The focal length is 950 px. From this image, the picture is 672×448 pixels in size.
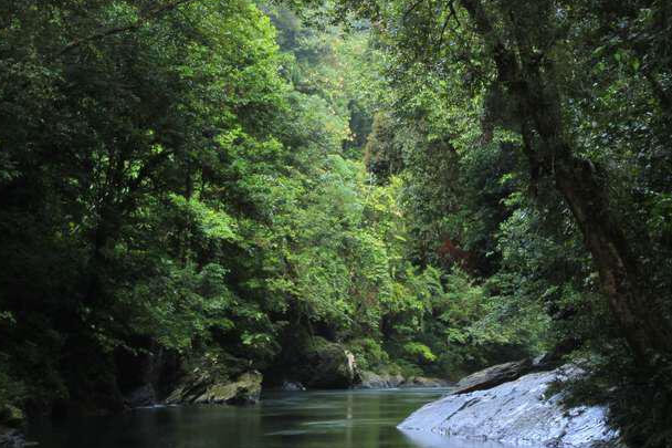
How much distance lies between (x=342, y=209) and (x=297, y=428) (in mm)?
17959

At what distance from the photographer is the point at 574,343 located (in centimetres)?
2090

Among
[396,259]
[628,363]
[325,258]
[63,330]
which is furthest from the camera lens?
[396,259]

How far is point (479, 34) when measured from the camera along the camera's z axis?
13.6m

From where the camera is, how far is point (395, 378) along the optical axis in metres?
46.0

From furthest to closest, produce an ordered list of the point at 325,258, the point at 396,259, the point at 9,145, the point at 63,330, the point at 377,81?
the point at 396,259, the point at 325,258, the point at 377,81, the point at 63,330, the point at 9,145

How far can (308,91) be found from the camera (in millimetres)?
53583

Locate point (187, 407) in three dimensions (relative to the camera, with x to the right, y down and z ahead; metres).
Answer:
(-4.15, 5.12, 26.52)

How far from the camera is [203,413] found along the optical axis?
79.0ft

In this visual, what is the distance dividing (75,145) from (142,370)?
9.87m

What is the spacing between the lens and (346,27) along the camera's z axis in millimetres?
16218

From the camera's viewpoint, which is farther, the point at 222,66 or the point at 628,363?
the point at 222,66

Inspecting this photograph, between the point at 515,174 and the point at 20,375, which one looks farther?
the point at 20,375

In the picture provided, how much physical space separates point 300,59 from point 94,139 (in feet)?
130

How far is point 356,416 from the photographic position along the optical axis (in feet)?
75.3

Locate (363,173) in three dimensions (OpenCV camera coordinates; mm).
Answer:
(1207, -2262, 42072)

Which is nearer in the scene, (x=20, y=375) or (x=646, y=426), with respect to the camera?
(x=646, y=426)

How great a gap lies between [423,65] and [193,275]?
13483 mm

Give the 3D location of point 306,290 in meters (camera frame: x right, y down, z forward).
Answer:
(-1.08, 2.44, 34.90)

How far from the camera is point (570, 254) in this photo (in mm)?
15080

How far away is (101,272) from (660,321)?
14386 mm

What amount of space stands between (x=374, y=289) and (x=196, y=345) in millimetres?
13361

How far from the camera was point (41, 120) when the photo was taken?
17688 mm
